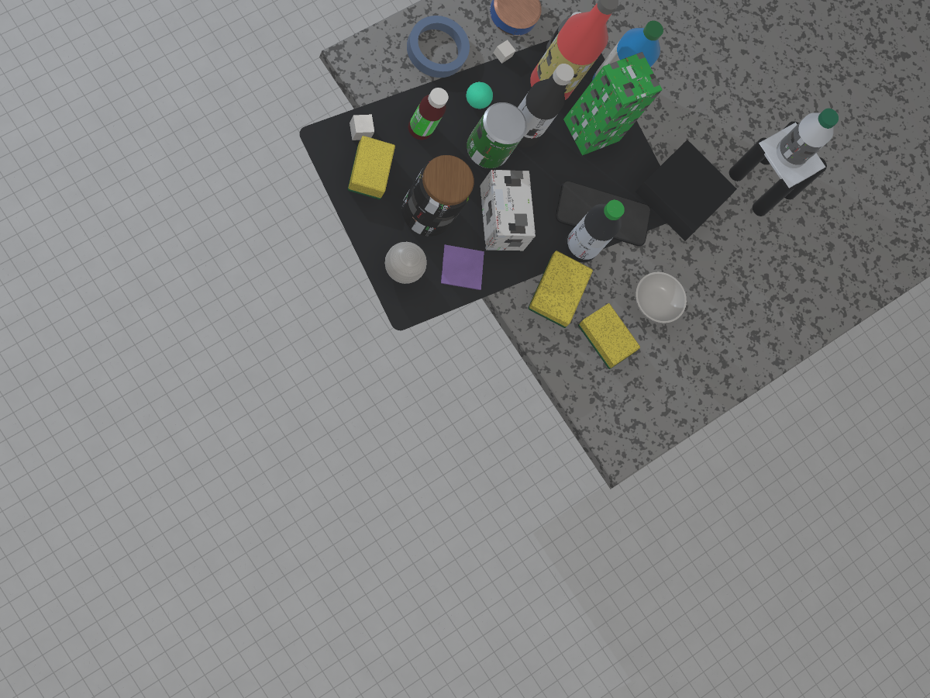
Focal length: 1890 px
At what distance from the camera does the bowl at (660, 297) appear? (in meters) -> 3.2 m.
Estimate the distance between the camera and the cube at (361, 126). (in meters) -> 3.1 m.
Please tell me the depth of the spot at (668, 159) as seen from the camera. (in meters) -> 3.2 m.
What's the range from the camera to the spot at (816, 80)? (in meters) -> 3.4 m.
Calculate the distance from the cube at (361, 126) to the bowl at (660, 297). (in meters) -> 0.6 m.
More than 2 m between the camera and the ball at (405, 262)? (Y/N) -> Y.
Quick sanity check: the spot at (424, 259) more than 1 m out from the camera? (Y/N) -> Y.
Estimate the camera's range to the spot at (36, 514). (in meters) -> 3.6 m.
